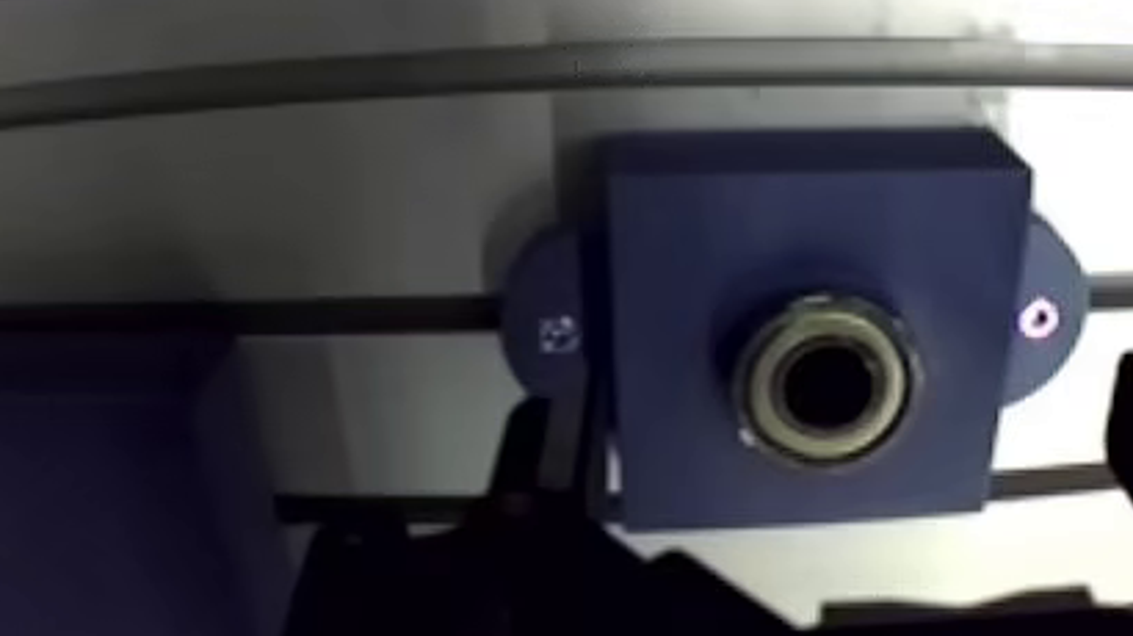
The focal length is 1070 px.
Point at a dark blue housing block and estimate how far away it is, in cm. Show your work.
Location: (758, 217)
Opposite edges: (611, 331), (1011, 326)
Size in pixels = √((1011 − 611)² + (331 − 326)²) = 400 px
True size ≈ 7.4 cm
Depth = focal length × true size / size in pixels = 1070 × 7.4 / 400 = 19.8 cm
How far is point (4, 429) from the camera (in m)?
0.214
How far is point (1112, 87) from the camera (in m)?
0.201
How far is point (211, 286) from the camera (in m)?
0.207
